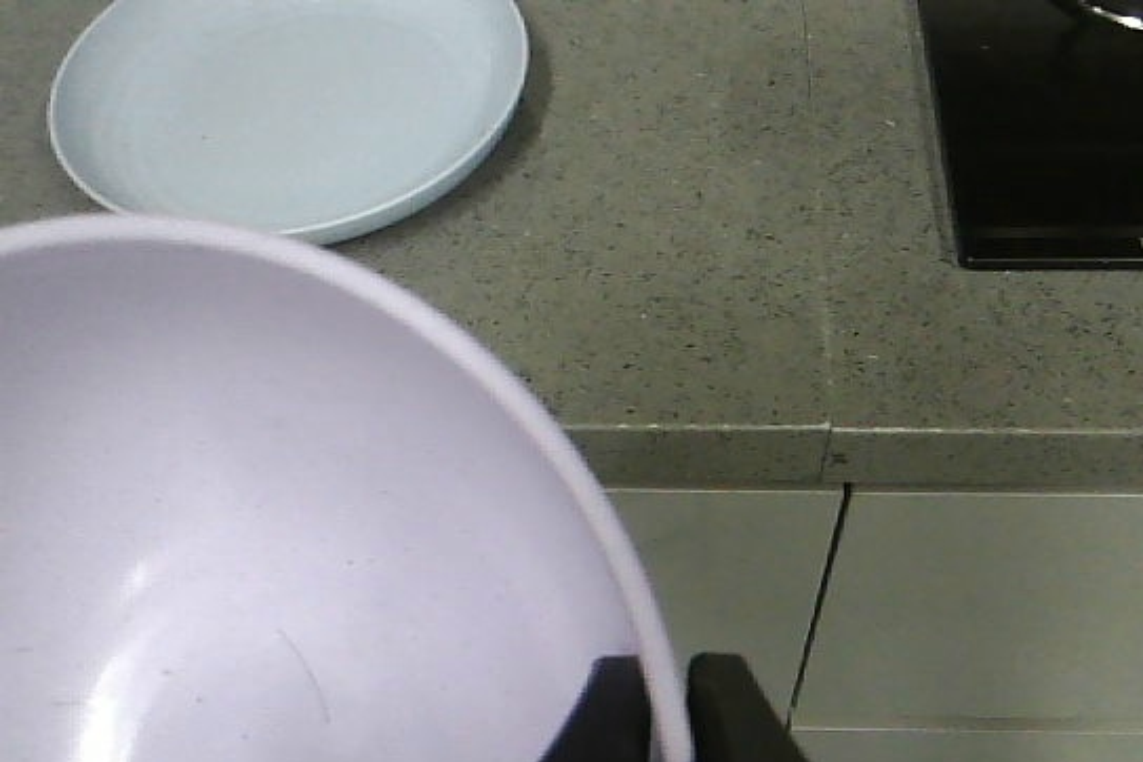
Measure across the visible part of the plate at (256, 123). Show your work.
Real size ≈ 22.1 cm
Edges: (47, 123), (508, 123)
Size in the image = 508 - 47 = 461 px
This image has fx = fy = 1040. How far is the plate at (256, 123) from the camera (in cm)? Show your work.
Depth = focal length * real size / size in the image = 1040 * 22.1 / 461 = 49.9 cm
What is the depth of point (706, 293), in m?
0.444
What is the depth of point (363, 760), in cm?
15.4
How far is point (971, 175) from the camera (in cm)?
47.7
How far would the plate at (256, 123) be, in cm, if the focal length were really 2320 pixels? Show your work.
Depth = focal length * real size / size in the image = 2320 * 22.1 / 461 = 111.2 cm
